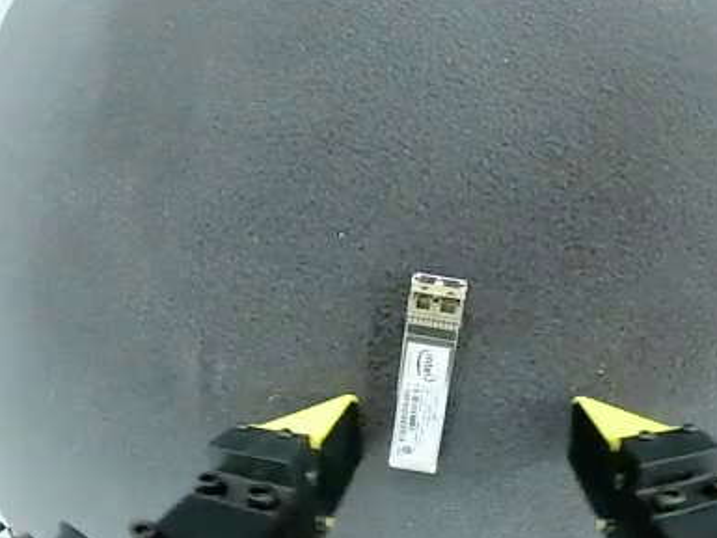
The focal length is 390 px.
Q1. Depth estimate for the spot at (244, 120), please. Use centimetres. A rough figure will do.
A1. 12

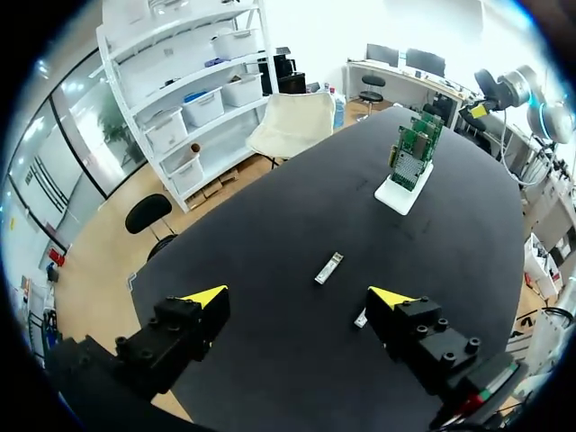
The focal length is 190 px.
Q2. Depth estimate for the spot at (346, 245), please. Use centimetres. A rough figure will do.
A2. 31

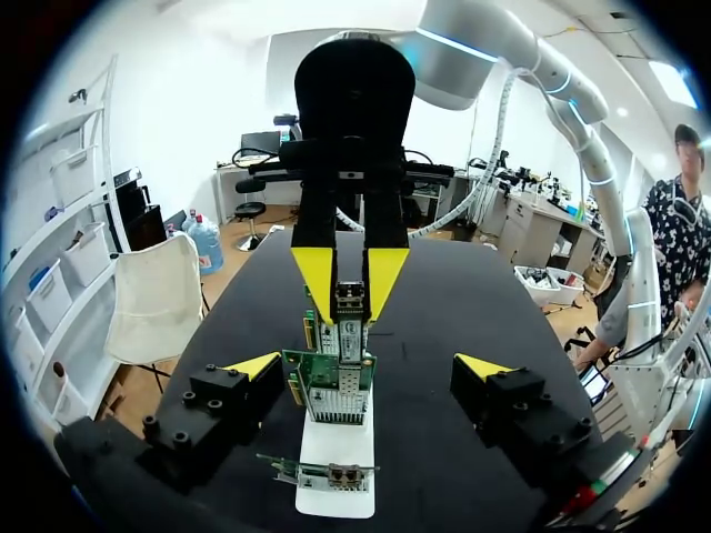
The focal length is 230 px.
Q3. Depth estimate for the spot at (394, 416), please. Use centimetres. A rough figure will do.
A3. 25

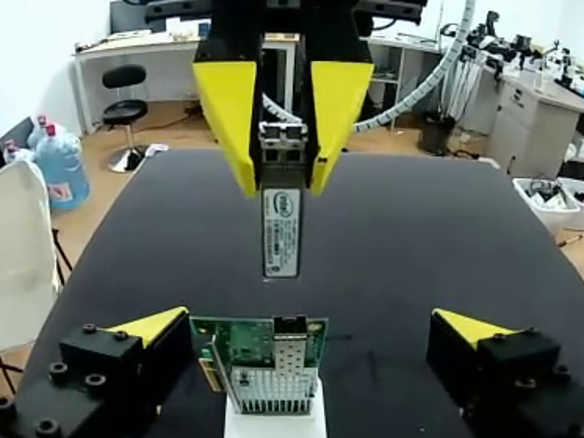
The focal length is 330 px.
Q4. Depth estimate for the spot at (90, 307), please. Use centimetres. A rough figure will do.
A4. 31

